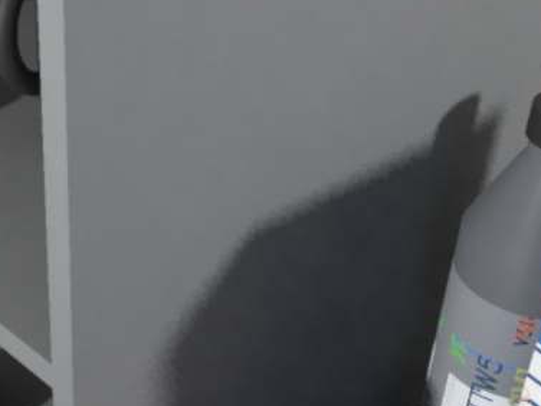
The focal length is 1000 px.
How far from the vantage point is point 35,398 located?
1.566ft

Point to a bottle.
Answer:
(505, 295)

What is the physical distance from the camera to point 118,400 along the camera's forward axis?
30.3 cm

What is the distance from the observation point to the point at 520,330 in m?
0.402

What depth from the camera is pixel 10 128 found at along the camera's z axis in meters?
0.399

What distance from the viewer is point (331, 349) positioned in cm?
40.6

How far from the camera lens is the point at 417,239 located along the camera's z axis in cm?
42.7

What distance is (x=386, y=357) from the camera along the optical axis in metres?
0.455

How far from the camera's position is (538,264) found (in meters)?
0.387
